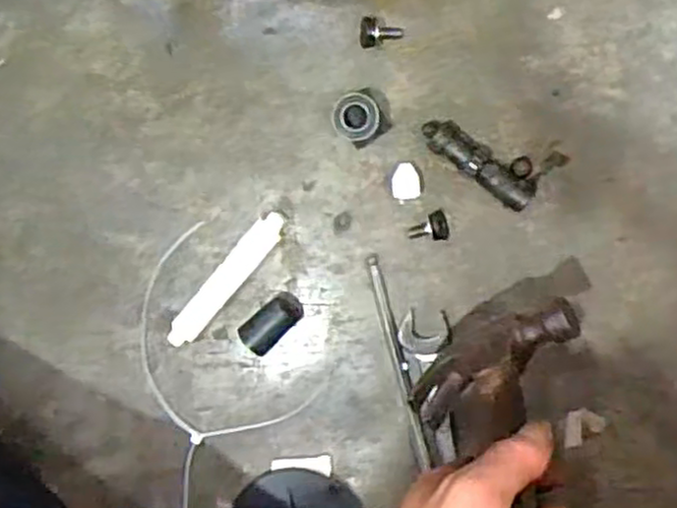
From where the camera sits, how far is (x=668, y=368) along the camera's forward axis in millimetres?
510

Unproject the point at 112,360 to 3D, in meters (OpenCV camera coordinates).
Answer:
(-0.168, 0.080, 0.564)

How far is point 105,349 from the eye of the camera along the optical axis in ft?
1.85

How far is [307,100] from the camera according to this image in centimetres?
53.0

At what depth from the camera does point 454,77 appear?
0.52m

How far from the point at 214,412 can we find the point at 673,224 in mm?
342

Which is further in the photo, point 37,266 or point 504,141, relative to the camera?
point 37,266

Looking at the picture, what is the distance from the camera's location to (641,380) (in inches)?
20.34

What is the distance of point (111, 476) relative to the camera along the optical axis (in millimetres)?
575

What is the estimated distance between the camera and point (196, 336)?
21.65 inches

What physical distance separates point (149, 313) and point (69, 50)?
0.673ft

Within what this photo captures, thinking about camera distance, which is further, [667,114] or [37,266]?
[37,266]

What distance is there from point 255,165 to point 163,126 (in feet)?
0.24

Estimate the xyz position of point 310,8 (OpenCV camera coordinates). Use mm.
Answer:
(-19, -167, 513)

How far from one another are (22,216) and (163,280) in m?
0.12

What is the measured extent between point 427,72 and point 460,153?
0.208 feet

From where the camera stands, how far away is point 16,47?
22.72 inches

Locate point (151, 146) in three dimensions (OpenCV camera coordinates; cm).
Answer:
(-13.6, -7.8, 55.0)

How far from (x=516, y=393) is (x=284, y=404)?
0.19 m

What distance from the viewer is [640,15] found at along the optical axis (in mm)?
497

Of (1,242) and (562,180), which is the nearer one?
(562,180)
